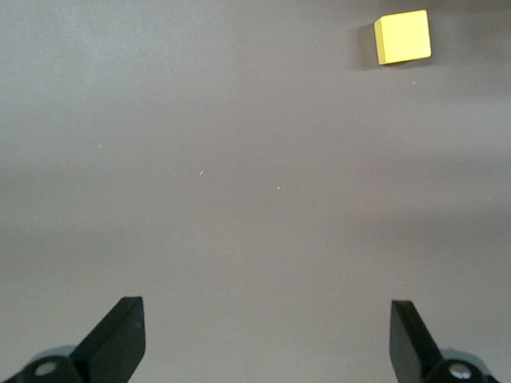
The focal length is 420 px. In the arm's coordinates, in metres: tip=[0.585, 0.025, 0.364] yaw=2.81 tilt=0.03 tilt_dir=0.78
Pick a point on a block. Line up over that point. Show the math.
Block: pixel (403, 38)
Spot straight below the gripper: (292, 162)
Gap right in the image ≈ 0.123 m
Gap up in the image ≈ 0.144 m
Image right, in the arm's axes = (cos(yaw), sin(yaw)) = (cos(2.81), sin(2.81)) = (-0.946, 0.326)
Image up, in the arm's axes = (-sin(yaw), cos(yaw)) = (-0.326, -0.946)
Move = gap right × image right + gap up × image up = 0.123 × (-0.946, 0.326) + 0.144 × (-0.326, -0.946) = (-0.163, -0.096) m
Goal = tip + move = (0.585, 0.025) + (-0.163, -0.096) = (0.422, -0.071) m
Length of the move = √((-0.163)² + (-0.096)²) = 0.189 m
Lined up before moving (within 0.02 m)? 0.189 ≥ 0.02, so no
